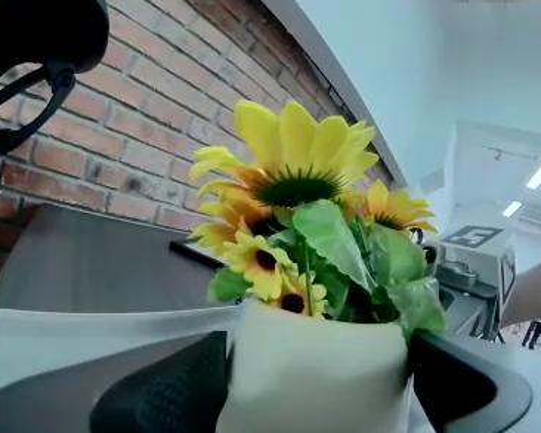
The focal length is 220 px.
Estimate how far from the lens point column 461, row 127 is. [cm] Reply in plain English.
It's roughly 132.3 cm from the lens.
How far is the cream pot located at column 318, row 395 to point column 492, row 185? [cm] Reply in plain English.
Approximately 457.3 cm.
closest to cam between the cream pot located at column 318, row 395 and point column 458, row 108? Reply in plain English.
I'd say the cream pot located at column 318, row 395.
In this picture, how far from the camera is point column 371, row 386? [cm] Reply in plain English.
Somewhere near 7.2 cm.
